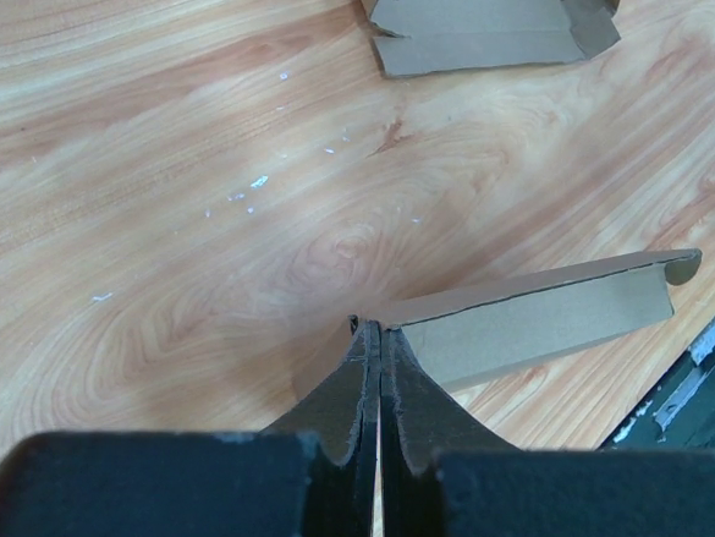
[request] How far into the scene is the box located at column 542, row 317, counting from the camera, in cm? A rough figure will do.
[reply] 17
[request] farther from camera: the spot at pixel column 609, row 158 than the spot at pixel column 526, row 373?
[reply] Yes.
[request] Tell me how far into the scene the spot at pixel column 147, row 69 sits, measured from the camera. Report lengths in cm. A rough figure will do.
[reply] 23
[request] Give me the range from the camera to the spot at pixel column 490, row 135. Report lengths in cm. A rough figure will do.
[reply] 29
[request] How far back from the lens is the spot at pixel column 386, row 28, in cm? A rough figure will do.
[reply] 27
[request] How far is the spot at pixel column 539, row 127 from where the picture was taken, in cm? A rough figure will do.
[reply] 31
